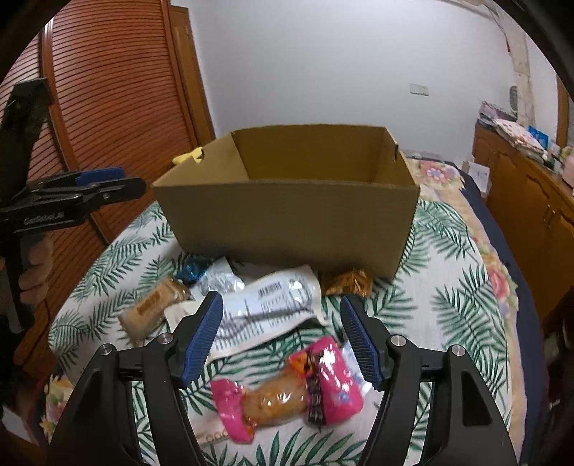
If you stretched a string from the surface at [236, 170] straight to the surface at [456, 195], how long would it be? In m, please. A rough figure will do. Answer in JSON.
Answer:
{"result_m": 1.00}
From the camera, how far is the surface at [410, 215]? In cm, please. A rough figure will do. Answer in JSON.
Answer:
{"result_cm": 18}
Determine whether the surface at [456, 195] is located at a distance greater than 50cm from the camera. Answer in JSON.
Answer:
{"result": true}
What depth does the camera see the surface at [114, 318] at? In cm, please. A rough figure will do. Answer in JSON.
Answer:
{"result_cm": 24}
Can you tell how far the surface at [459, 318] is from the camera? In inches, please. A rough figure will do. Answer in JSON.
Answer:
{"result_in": 7}
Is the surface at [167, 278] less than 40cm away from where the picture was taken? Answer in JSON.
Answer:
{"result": true}
